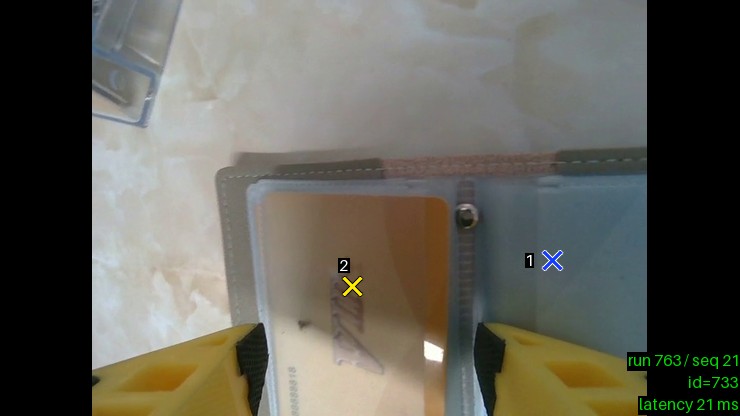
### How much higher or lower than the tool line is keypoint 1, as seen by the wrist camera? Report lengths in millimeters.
up: 24 millimeters

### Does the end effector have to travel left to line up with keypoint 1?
no

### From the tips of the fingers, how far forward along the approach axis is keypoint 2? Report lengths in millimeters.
8 millimeters

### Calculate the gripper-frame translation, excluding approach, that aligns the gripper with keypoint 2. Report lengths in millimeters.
left: 5 millimeters, up: 12 millimeters

